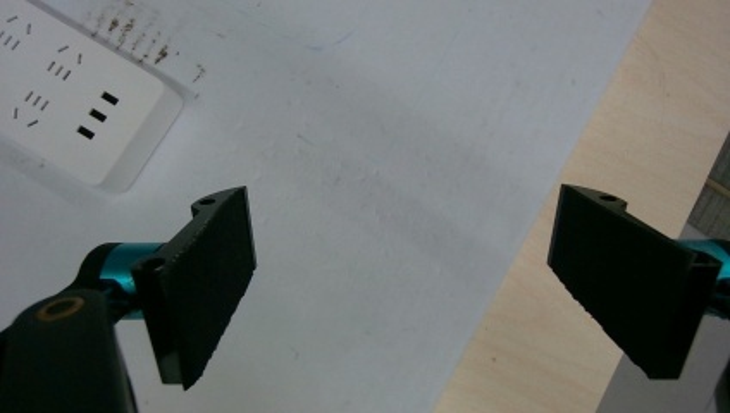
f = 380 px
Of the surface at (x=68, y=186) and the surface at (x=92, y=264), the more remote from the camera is the surface at (x=68, y=186).
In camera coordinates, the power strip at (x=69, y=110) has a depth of 252 mm.
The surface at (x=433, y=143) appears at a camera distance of 285 mm.
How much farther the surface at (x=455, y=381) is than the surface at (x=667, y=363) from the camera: 209 mm.
